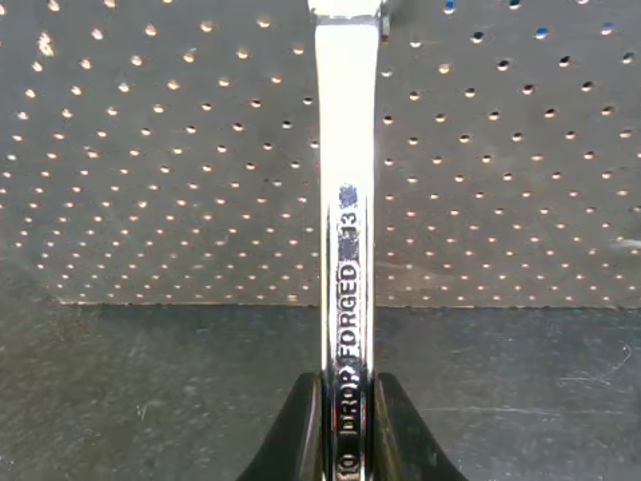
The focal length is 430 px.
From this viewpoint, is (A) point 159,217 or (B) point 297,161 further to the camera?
(A) point 159,217

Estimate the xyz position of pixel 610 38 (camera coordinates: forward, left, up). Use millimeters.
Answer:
(174, -121, 84)

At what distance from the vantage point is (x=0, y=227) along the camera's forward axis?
0.31 metres

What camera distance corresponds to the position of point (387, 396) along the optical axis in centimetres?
8.2

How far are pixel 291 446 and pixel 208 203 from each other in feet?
0.73

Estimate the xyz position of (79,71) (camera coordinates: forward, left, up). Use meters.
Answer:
(0.214, 0.117, 0.082)

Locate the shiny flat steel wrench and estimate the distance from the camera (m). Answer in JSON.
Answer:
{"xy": [346, 267], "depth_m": 0.083}

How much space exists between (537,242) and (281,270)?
6.88 inches

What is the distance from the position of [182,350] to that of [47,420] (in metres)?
0.11

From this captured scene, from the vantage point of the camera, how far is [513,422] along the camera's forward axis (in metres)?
0.28

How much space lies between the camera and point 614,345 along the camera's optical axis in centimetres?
29.9

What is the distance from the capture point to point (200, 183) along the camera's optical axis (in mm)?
262

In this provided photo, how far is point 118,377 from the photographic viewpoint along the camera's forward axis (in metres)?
0.34

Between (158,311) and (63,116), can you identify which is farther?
(158,311)

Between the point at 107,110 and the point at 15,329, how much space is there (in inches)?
10.13

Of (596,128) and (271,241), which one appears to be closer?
(596,128)

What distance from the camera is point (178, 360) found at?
1.124ft

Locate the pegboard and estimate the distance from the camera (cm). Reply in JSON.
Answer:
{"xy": [119, 159], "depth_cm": 25.4}

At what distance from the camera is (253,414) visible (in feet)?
1.02
